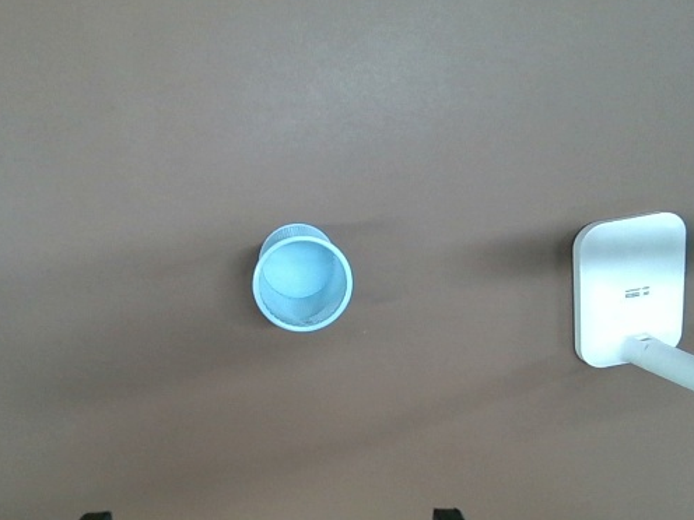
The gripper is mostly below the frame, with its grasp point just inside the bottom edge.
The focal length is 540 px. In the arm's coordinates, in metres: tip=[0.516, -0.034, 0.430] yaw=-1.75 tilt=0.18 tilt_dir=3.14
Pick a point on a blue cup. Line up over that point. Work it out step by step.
Blue cup: pixel (301, 277)
Where the gripper would land: (282, 263)
Gap right in the image: about 0.020 m
Gap up in the image: about -0.015 m
Image right, in the arm's axes = (cos(yaw), sin(yaw)) = (cos(-1.75), sin(-1.75)) = (-0.178, -0.984)
Image up, in the arm's axes = (-sin(yaw), cos(yaw)) = (0.984, -0.178)
Move = gap right * image right + gap up * image up = 0.020 * (-0.178, -0.984) + (-0.015) * (0.984, -0.178) = (-0.018, -0.017) m
New position = tip + move = (0.516, -0.034) + (-0.018, -0.017) = (0.498, -0.051) m
Length of the move = sqrt((-0.018)^2 + (-0.017)^2) = 0.025 m
Lined up already (within 0.02 m)? 0.025 >= 0.02, so no
